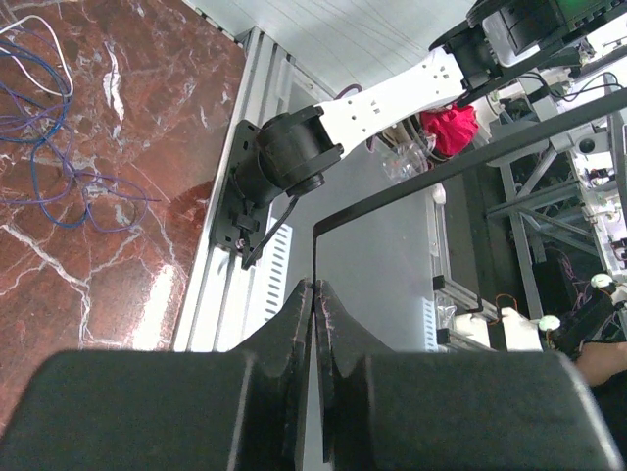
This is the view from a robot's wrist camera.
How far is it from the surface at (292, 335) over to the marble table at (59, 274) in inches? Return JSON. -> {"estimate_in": 12.8}
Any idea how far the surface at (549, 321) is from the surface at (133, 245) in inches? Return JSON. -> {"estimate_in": 35.6}
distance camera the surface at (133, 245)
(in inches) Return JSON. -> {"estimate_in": 15.1}
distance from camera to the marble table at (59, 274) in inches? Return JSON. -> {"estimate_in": 13.0}
